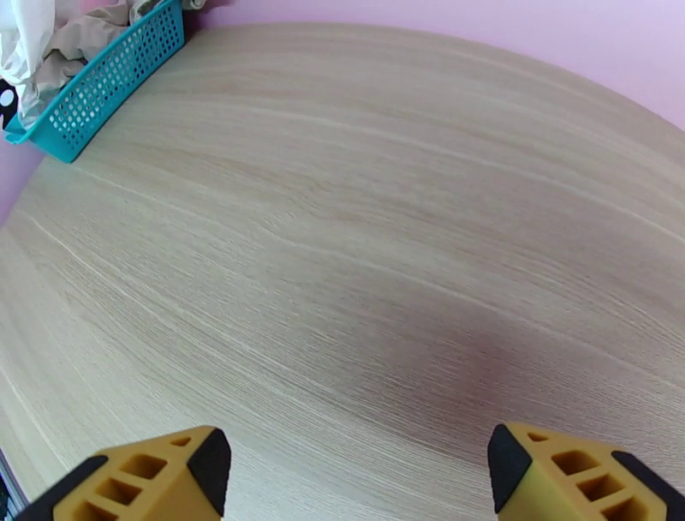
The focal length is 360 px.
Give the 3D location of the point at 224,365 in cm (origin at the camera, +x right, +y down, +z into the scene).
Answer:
(-8.6, 6.2, 21.8)

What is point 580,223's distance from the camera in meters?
0.230

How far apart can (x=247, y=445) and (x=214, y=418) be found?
2.8 centimetres

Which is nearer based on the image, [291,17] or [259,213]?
[259,213]

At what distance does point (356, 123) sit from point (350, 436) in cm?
24.7

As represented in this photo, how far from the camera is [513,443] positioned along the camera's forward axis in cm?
7.7

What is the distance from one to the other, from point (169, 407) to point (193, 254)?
11.7 cm

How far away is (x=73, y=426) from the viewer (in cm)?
20.4

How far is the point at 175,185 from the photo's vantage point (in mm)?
296

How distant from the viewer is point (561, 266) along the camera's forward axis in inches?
8.61

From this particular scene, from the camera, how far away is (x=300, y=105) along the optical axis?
31.9 cm

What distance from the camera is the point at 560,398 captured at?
0.182m

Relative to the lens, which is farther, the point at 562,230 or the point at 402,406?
the point at 562,230

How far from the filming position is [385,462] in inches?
7.15

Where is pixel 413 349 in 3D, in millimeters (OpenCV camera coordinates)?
(34, 47, 209)

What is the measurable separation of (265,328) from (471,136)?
0.221 metres

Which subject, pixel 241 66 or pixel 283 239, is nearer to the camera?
pixel 283 239
